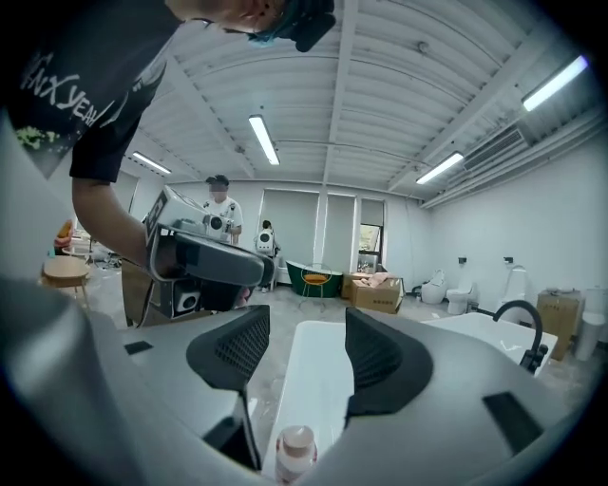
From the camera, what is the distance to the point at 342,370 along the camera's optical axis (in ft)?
1.406

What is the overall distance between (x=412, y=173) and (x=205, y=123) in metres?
4.435

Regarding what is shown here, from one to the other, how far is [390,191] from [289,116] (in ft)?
10.936

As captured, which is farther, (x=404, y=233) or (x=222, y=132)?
(x=404, y=233)

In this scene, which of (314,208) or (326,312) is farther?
(314,208)

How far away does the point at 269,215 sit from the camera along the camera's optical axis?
3961mm

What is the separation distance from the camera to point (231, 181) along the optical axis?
13.196 ft

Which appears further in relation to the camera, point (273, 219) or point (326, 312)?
point (273, 219)

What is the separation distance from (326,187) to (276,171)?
1.495 meters

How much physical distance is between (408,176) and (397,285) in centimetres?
263.2

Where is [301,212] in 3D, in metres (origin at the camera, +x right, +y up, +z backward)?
(-0.084, 0.763, -3.943)

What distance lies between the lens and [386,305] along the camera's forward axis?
7.764ft

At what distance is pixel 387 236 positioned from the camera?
12.462 ft

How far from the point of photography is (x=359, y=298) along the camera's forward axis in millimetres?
2480

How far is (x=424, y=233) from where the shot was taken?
3696mm

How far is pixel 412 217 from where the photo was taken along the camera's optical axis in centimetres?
377.7

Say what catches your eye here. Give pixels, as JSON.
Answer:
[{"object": "bottle", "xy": [294, 455]}]

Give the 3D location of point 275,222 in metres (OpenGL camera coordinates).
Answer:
(-0.829, 0.474, -3.945)
